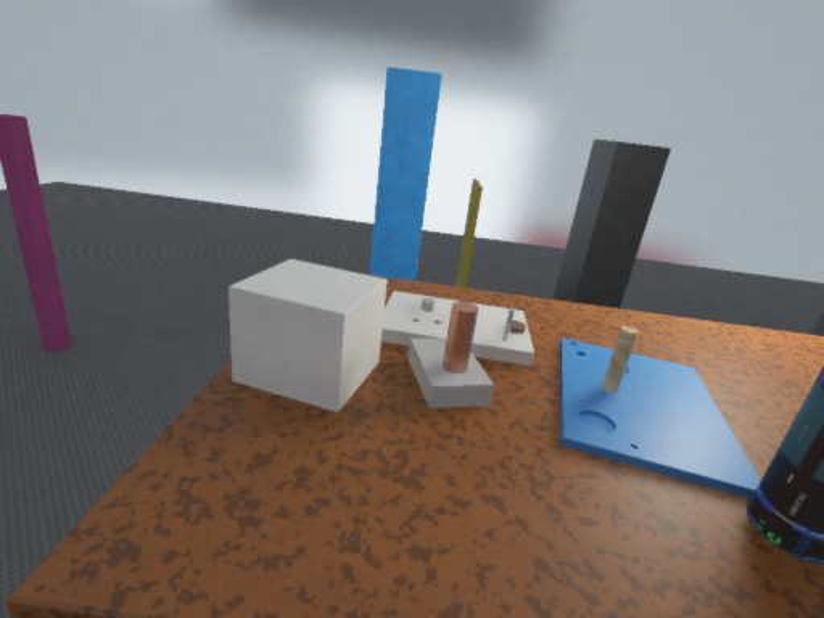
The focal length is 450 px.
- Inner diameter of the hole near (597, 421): 3 cm
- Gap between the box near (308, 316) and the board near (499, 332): 5 cm
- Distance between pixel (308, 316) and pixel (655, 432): 33 cm
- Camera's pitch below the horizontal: 23 deg
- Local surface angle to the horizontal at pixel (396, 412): 0 deg
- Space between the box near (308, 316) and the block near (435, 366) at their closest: 3 cm
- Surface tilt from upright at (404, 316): 90 deg
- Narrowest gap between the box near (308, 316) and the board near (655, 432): 19 cm
